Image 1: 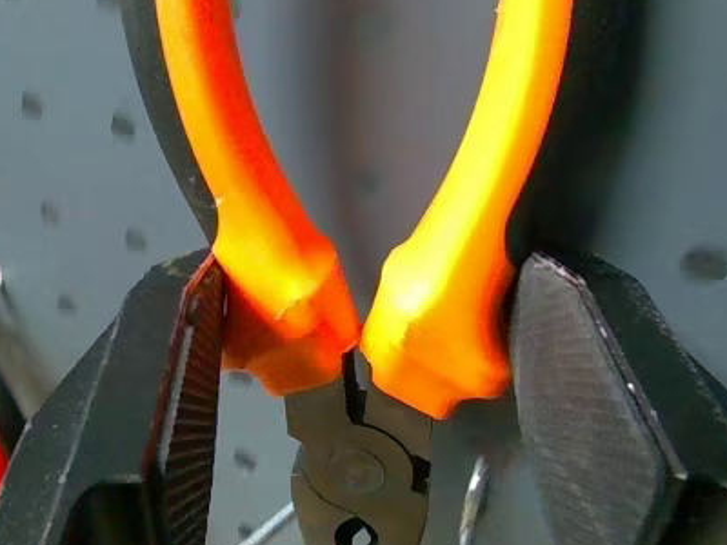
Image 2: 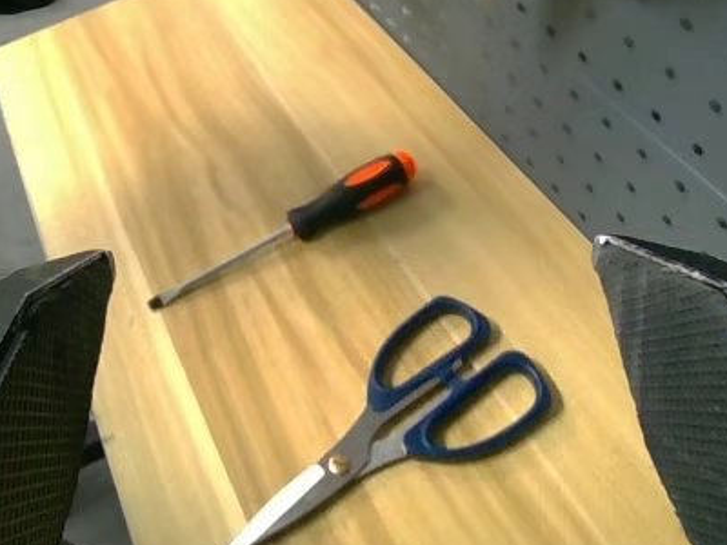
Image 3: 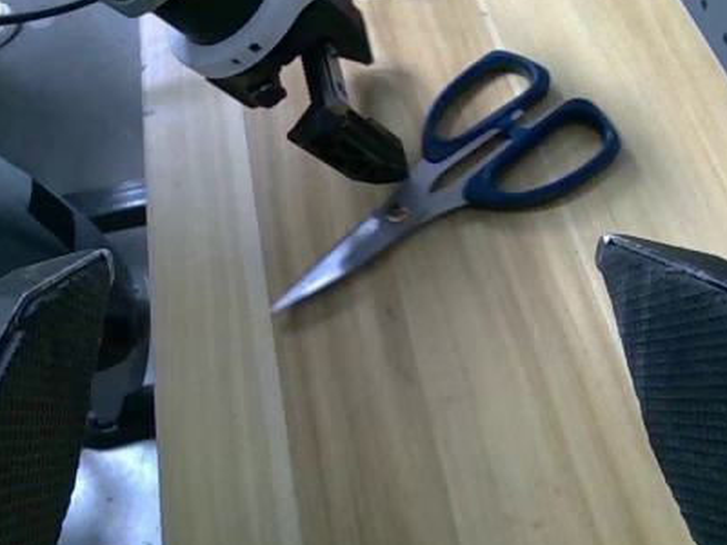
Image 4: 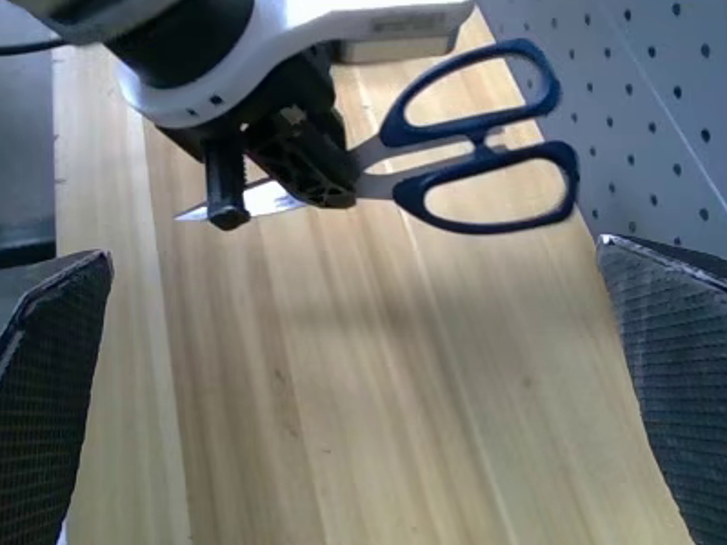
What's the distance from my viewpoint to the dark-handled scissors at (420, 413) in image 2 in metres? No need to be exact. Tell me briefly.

I'd estimate 0.37 m.

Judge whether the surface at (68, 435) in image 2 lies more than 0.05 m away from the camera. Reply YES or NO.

YES

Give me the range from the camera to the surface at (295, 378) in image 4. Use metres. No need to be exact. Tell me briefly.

The camera is 0.35 m from the surface at (295, 378) in image 4.

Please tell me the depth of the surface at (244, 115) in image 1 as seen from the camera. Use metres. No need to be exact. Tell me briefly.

0.08 m.

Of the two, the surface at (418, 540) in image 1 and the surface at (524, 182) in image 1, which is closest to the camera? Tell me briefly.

It's the surface at (524, 182) in image 1.

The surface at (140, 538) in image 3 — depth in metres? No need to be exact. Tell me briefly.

Roughly 0.94 m.

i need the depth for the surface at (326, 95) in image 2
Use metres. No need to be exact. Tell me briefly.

I'd estimate 0.51 m.

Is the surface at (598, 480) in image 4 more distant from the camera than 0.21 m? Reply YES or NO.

YES

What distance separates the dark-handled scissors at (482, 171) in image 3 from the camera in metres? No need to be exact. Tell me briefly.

It's 0.34 m away.

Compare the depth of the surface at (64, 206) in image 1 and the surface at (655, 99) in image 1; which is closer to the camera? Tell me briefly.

Should be the surface at (655, 99) in image 1.

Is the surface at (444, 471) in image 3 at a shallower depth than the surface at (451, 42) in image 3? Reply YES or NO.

YES

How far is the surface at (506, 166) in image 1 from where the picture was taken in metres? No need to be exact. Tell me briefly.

I'd say 0.08 m.

